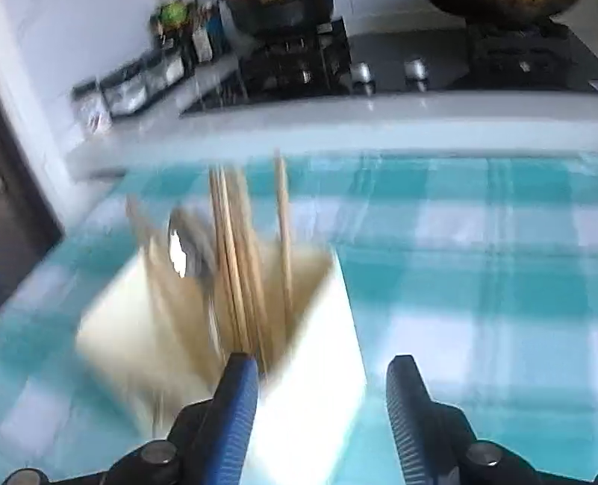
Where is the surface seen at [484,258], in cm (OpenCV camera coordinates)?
(18.5, 1.6, 43.2)

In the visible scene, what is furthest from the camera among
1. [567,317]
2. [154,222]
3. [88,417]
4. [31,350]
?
[154,222]

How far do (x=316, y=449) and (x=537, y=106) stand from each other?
527 millimetres

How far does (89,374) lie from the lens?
42.7 cm

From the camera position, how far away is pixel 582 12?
32.71 inches

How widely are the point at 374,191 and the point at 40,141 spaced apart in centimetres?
64.8

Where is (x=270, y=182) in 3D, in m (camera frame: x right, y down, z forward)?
(-0.040, -0.084, 0.641)

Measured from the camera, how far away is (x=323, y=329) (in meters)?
0.27

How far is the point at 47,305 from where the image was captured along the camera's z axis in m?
0.54

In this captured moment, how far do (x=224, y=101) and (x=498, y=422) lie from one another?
71.5 cm

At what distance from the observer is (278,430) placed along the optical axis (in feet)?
0.79

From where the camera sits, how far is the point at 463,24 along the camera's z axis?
93.8 centimetres

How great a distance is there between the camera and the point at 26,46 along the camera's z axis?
71.0 centimetres

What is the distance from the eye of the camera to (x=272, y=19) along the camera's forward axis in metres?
0.79

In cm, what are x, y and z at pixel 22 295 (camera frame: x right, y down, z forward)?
(-39.9, 7.6, 57.4)

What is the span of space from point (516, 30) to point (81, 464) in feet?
2.79

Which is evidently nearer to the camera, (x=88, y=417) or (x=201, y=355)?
(x=201, y=355)

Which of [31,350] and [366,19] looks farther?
[366,19]

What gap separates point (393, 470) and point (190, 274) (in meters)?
0.21

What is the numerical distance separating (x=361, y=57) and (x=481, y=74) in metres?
0.27

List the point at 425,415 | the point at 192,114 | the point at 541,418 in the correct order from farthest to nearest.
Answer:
the point at 192,114
the point at 541,418
the point at 425,415

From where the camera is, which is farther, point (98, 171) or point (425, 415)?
point (98, 171)

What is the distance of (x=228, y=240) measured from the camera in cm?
33.0
